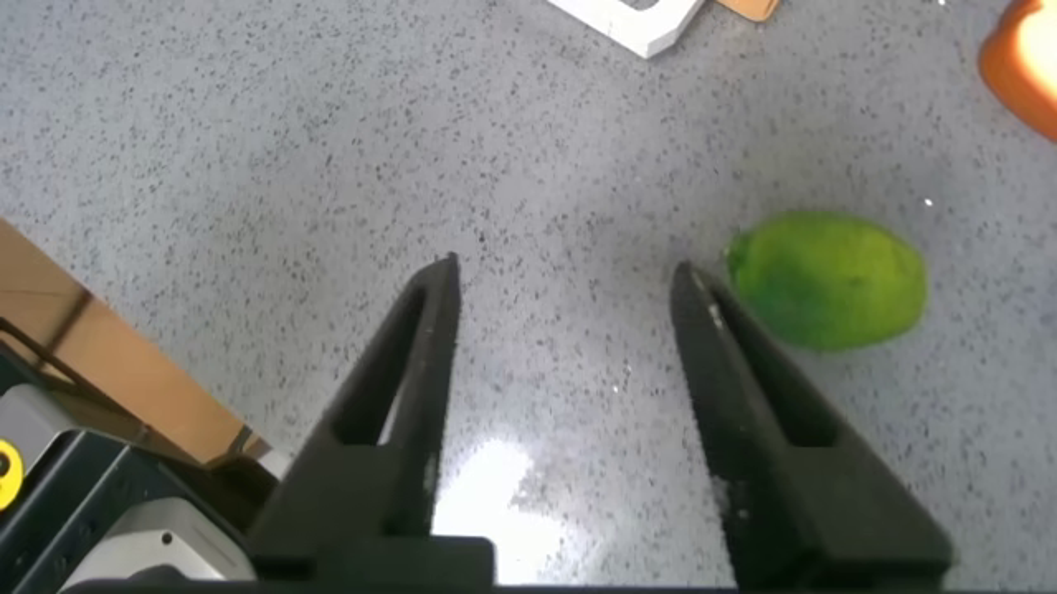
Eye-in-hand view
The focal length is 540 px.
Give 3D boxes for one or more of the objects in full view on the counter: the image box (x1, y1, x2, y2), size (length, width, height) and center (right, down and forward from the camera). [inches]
1. green mango: [727, 211, 928, 351], [3.1, 2.2, 2.3], [5.1, -0.2, 9.8] in

